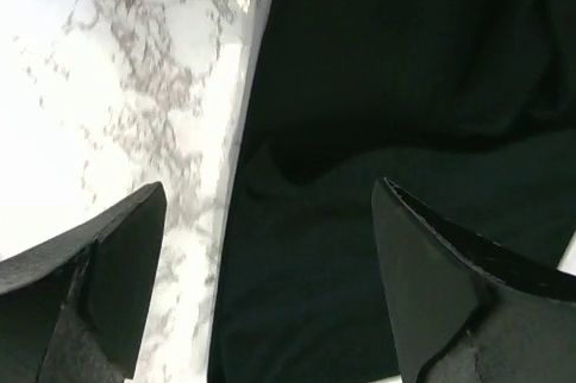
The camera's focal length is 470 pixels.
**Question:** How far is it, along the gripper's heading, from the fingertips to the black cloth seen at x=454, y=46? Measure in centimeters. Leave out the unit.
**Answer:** 8.9

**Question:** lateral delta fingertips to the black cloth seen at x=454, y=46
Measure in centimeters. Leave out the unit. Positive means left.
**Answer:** -8.7

